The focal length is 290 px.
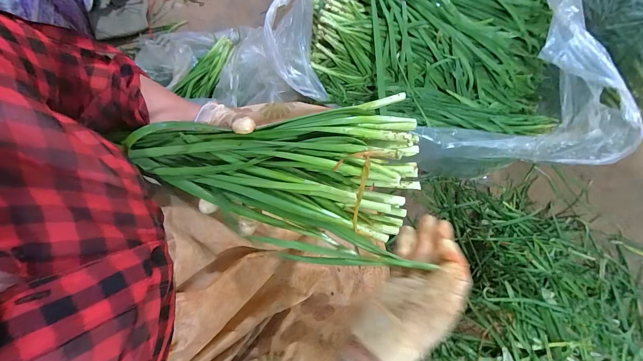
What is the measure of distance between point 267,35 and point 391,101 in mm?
281

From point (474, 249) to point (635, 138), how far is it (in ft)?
1.49

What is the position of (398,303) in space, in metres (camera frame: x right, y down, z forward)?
(0.067, 0.106, 0.252)

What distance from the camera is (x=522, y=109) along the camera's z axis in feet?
2.01

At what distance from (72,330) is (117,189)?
9.3 cm

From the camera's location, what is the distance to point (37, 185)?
0.18m

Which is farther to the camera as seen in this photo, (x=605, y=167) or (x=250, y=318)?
(x=605, y=167)

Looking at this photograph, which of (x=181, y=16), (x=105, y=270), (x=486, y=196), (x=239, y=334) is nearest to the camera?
(x=105, y=270)

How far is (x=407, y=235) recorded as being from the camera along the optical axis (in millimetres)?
303

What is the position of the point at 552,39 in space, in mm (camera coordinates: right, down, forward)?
(404, -247, 511)

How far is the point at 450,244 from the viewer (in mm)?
278

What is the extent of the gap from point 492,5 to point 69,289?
2.386ft

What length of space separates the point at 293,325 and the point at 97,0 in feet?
4.20

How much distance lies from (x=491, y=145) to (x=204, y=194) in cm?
47.1

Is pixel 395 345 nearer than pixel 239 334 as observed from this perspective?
Yes

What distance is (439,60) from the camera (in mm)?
530

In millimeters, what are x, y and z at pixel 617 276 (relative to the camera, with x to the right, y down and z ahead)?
(909, 296, 898)

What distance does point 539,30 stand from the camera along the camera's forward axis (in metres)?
0.60

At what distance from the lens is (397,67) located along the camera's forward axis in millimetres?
523

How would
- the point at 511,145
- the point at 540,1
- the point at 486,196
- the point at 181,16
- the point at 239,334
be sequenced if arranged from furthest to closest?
1. the point at 181,16
2. the point at 486,196
3. the point at 540,1
4. the point at 511,145
5. the point at 239,334

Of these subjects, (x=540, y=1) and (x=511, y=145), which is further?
(x=540, y=1)

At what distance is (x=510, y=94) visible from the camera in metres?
0.60

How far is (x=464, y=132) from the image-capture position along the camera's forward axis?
0.51 m
